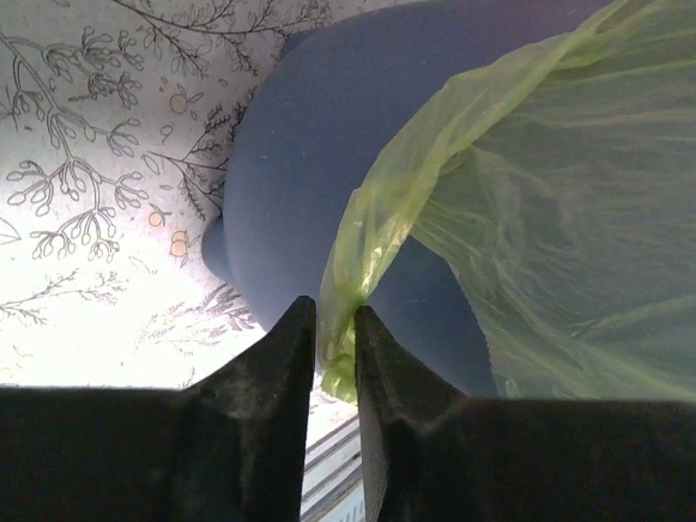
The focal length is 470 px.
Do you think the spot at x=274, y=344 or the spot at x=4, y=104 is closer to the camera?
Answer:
The spot at x=274, y=344, I think.
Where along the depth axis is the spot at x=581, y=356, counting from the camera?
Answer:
It's 11.3 cm away.
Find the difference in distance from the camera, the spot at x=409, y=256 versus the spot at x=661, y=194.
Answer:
By about 3.7 cm.
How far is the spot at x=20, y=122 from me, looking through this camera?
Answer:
The camera is 16.8 cm from the spot at x=20, y=122.
